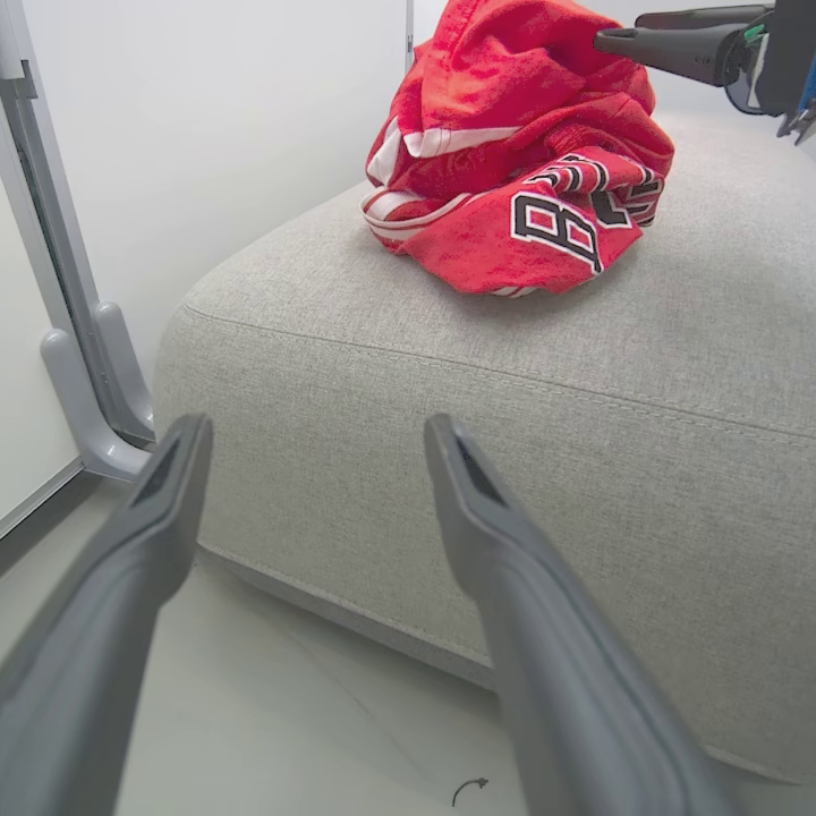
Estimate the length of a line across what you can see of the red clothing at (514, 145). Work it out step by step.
Actual size ≈ 17.3 cm
Edges: (397, 92), (656, 209)
Size in the image = √((656 - 397)² + (209 - 92)²) = 284 px
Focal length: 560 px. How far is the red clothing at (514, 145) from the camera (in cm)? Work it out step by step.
Distance = focal length × actual size / size in the image = 560 × 17.3 / 284 = 34.1 cm
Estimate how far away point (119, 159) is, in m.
0.647
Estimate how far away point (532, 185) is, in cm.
29.5
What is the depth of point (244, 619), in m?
0.571
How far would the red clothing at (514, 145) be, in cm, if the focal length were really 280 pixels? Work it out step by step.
Distance = focal length × actual size / size in the image = 280 × 17.3 / 284 = 17.1 cm
